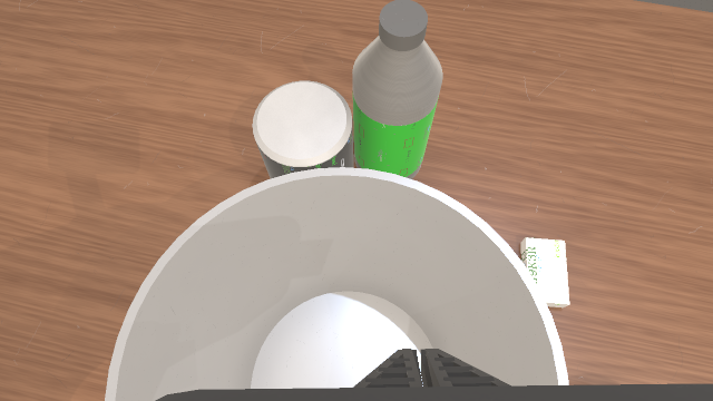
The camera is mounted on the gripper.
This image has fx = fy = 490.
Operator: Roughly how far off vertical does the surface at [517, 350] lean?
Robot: 7°
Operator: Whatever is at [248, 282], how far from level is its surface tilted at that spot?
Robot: 80°
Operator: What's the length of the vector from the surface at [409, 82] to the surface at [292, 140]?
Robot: 4 in
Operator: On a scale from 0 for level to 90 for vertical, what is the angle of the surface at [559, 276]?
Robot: 0°
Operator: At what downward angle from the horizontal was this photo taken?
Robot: 67°
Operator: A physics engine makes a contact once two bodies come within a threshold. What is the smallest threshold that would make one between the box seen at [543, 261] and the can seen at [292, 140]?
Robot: 6 in
